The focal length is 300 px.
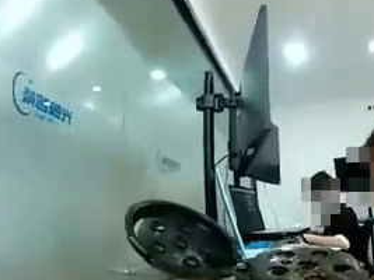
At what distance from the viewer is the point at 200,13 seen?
2.02 meters

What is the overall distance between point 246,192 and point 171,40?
38.18 inches

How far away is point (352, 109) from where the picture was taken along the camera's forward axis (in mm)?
3093

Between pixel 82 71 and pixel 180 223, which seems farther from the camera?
pixel 82 71

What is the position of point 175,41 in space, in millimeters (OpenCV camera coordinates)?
(-95, -588, 1736)

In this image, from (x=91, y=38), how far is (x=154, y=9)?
0.59 meters

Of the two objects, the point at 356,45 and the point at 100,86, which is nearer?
the point at 100,86

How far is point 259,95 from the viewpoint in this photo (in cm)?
69.7

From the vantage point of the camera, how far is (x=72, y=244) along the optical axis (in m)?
0.80

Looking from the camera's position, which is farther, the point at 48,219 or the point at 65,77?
the point at 65,77

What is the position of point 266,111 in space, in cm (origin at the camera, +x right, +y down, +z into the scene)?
(17.4, -6.4, 63.3)

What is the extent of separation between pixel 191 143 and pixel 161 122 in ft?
1.33

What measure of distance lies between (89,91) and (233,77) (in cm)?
209.2

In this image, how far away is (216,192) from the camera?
92.5cm

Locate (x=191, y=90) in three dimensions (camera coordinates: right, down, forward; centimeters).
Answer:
(2.0, -32.6, 196.0)

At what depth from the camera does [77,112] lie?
912mm

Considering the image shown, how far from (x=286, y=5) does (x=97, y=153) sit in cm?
165.2

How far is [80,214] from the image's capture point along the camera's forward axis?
865 millimetres

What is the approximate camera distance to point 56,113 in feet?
2.68

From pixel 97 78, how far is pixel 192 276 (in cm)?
102.1

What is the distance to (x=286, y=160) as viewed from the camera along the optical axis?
10.926ft

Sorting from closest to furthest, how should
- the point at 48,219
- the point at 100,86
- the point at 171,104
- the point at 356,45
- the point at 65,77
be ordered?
the point at 48,219
the point at 65,77
the point at 100,86
the point at 171,104
the point at 356,45

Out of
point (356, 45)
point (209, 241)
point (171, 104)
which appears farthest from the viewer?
point (356, 45)
